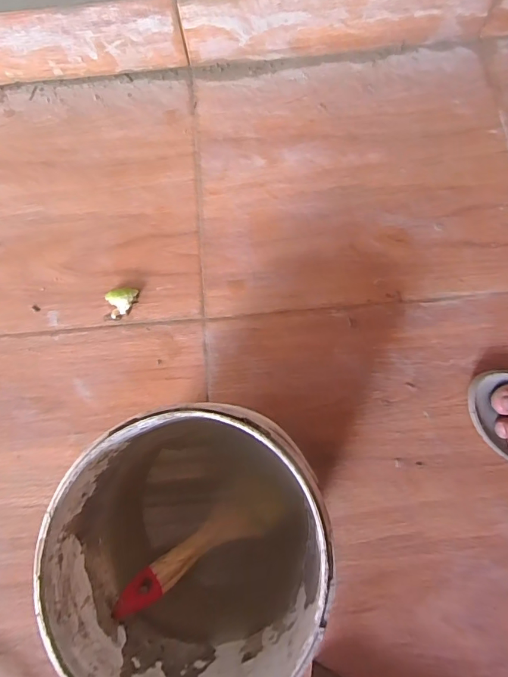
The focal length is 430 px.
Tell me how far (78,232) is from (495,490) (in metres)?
0.548

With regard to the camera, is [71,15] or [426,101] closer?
[71,15]

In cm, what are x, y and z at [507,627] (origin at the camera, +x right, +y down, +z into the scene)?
(24.2, 27.2, 42.9)

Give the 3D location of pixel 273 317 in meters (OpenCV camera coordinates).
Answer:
(0.023, -0.027, 0.498)

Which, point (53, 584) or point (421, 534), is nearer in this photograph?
point (53, 584)

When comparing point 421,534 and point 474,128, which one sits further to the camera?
point 474,128

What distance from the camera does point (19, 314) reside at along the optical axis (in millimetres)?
503

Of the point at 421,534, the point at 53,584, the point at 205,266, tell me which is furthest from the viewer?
the point at 205,266

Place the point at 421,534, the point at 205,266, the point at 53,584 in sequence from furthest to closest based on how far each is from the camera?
the point at 205,266, the point at 421,534, the point at 53,584

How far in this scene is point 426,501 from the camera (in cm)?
45.0

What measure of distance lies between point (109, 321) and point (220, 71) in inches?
14.65

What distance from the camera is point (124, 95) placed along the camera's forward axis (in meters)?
0.565

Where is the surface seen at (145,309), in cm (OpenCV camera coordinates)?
(-12.6, -3.7, 50.2)

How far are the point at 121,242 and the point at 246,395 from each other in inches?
9.44

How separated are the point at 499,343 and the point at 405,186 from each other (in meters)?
0.216

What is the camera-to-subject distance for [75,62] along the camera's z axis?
54.5cm

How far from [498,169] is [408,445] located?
355 millimetres

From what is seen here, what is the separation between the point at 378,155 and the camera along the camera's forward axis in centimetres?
52.8

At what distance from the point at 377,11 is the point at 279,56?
13.2cm

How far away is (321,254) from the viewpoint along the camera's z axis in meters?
0.507

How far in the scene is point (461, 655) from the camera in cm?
42.2

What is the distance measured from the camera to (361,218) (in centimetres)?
51.5

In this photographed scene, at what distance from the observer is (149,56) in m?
0.546
